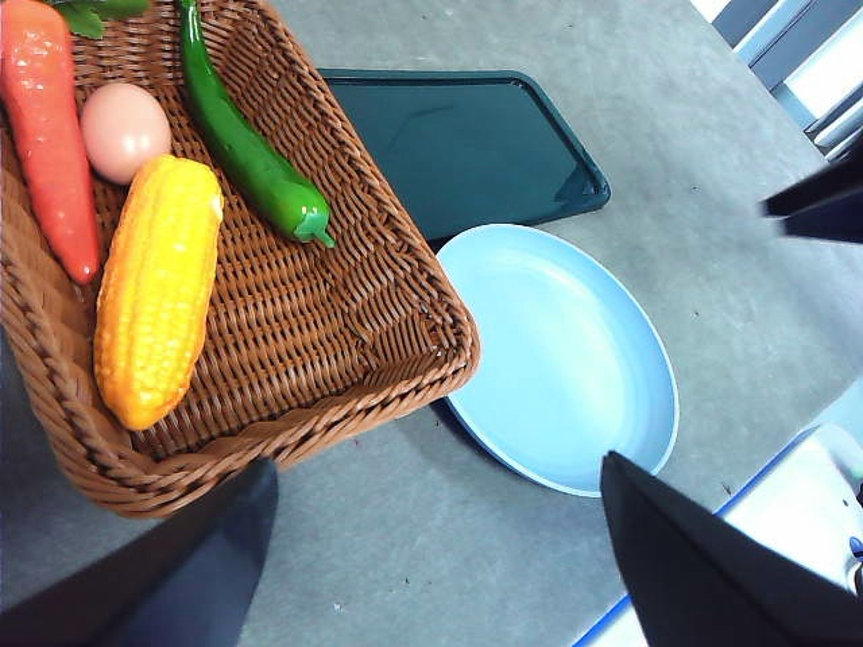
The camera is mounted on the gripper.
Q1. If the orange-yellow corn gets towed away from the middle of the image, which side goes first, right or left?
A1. left

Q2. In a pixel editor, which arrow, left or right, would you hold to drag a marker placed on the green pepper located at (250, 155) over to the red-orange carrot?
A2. left

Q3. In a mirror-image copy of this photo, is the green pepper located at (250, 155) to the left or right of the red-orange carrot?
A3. left

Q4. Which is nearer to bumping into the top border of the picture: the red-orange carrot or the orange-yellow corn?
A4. the red-orange carrot

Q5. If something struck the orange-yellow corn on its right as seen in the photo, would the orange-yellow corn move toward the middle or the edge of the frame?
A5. the edge

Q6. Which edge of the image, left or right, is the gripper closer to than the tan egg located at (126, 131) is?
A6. right

